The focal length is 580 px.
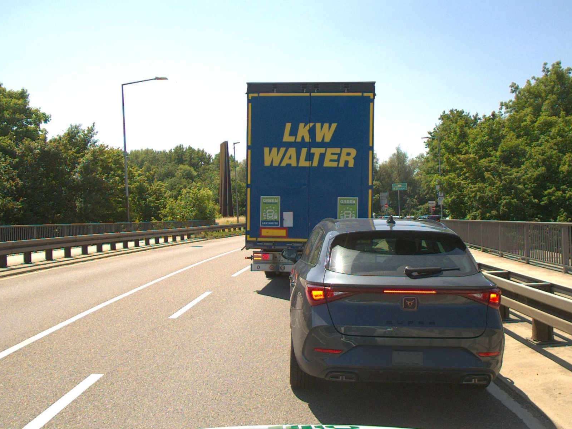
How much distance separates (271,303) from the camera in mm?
10088

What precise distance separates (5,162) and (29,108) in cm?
465

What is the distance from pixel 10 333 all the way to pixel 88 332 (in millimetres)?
951

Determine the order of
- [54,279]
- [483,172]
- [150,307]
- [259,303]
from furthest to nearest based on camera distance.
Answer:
[483,172]
[54,279]
[259,303]
[150,307]

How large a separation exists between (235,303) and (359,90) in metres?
4.68

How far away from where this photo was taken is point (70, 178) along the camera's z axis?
119ft

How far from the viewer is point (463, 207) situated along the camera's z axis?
1981 inches

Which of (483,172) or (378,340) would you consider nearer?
(378,340)

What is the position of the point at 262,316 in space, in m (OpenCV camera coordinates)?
(-0.34, 1.46, 8.66)

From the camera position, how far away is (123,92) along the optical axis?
3247 cm

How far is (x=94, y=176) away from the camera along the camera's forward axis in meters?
32.6

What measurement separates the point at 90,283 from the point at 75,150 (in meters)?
22.4

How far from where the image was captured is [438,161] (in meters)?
60.6

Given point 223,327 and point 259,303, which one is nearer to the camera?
point 223,327

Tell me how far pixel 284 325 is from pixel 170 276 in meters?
6.75

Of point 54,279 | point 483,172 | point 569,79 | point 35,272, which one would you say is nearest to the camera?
point 54,279

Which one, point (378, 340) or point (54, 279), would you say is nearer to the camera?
point (378, 340)

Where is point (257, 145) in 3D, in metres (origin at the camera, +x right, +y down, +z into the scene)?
(-0.57, -1.33, 11.67)

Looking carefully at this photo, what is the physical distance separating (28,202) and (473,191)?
101 ft

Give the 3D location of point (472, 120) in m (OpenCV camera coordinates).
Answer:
(22.05, -10.63, 68.32)

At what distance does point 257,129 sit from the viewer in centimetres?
1167

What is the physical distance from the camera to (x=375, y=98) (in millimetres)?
11243

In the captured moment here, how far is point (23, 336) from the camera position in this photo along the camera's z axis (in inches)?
279
